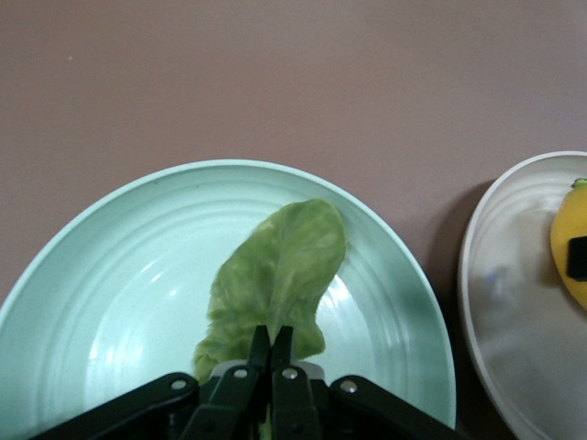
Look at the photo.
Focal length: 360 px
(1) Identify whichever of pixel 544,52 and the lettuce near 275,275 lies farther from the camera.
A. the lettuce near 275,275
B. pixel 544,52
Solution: B.
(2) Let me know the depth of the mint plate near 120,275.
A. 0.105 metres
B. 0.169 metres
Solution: B.
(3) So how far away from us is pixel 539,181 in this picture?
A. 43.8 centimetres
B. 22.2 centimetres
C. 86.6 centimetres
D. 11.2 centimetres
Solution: B.
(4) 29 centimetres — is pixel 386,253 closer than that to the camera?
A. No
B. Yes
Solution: B.
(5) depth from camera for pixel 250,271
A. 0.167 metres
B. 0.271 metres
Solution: A.
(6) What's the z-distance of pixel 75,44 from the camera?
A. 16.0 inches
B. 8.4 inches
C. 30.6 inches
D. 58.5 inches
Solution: B.
